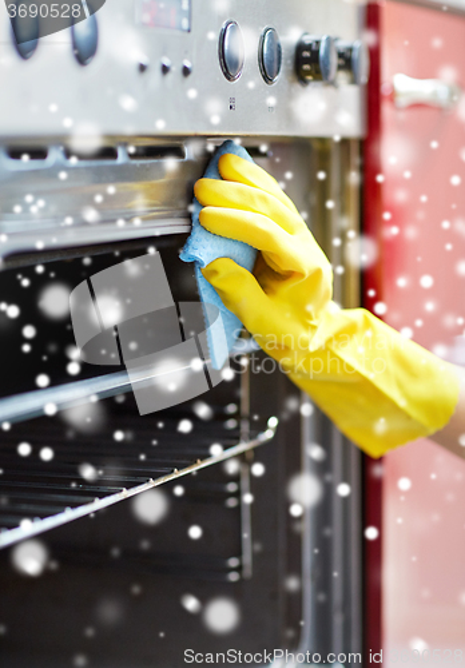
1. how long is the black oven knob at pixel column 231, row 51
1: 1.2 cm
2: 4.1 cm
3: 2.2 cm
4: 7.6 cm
2
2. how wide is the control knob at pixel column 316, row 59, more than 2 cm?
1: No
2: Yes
2
